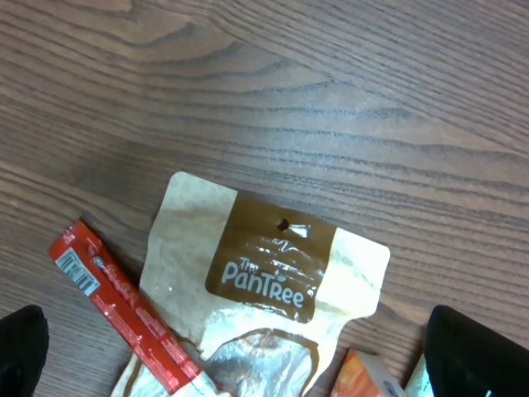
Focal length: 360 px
**How far do the fingertips need to slide left or right to match up with the Pantree pouch (m)? Positive means right.**
0.018

**In the direction the gripper is pointing, how far off is the Pantree pouch (m)?**
0.106

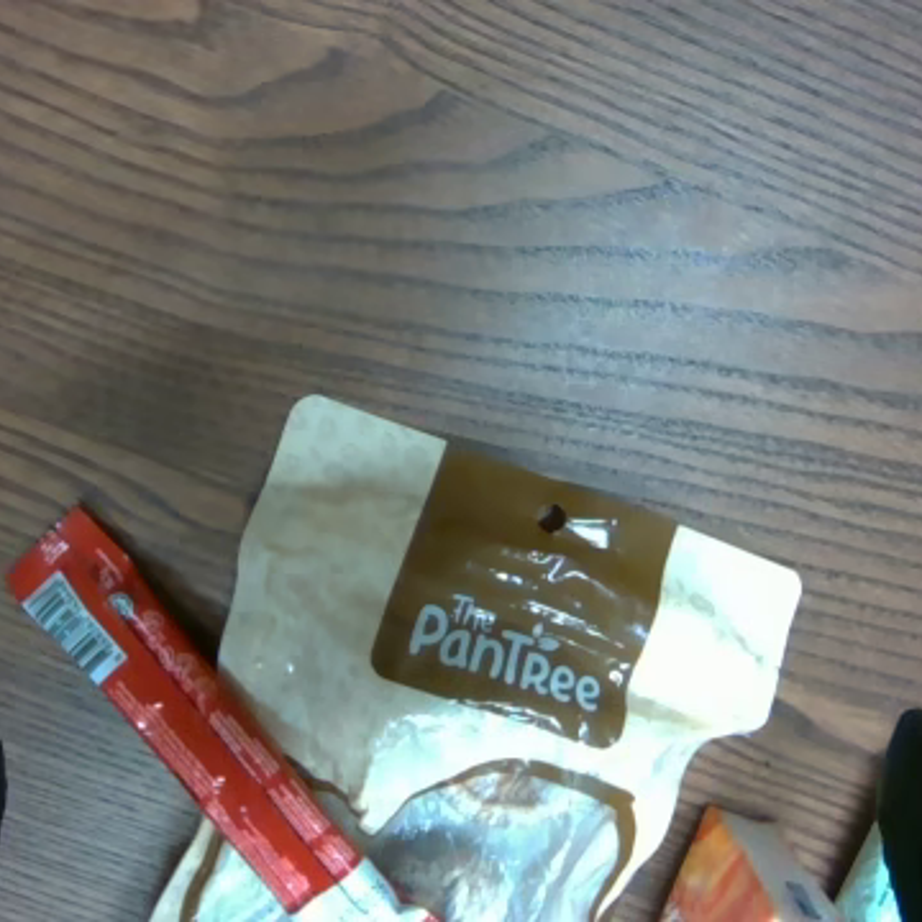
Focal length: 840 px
**How far do the fingertips need to slide left or right to match up with the Pantree pouch (m)? Positive means right.**
0.018

**In the direction the gripper is pointing, how far off is the Pantree pouch (m)?**
0.106

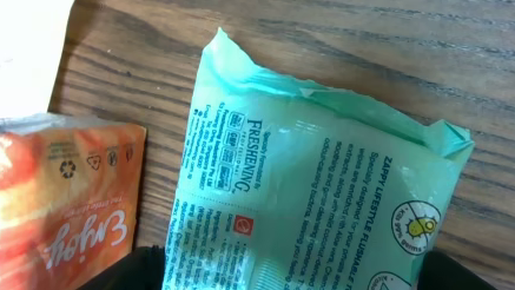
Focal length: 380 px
**How far do the fingertips need to slide left or right to match up with the slim red packet (m)? Positive means right.**
-0.061

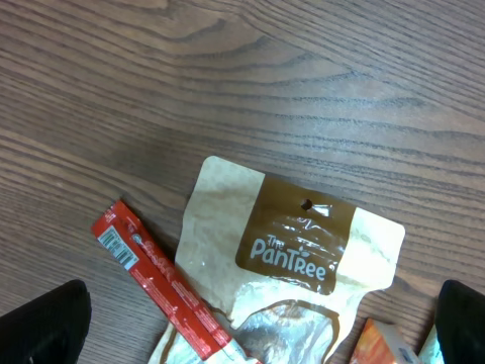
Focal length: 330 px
**How far do the fingertips need to slide left or right to match up with the brown-and-white Pantree pouch (m)? Count right as positive.**
0.019

